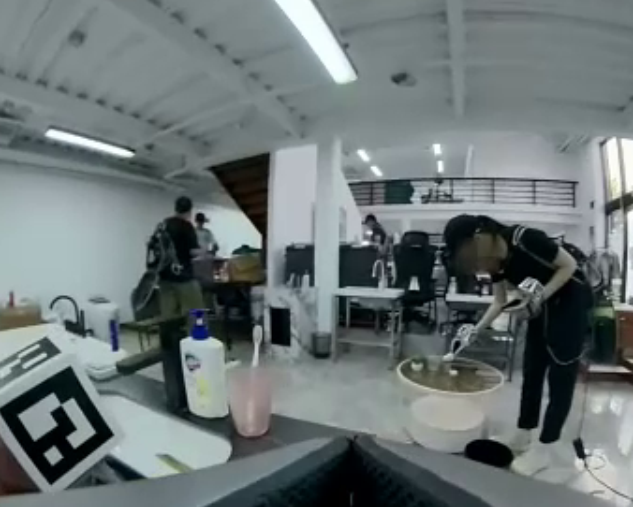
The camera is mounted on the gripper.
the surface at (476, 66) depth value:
91.0 inches
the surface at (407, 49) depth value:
90.7 inches
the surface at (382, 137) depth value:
144.3 inches
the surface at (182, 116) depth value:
146.2 inches
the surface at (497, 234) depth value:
48.6 inches
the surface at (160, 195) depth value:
232.1 inches
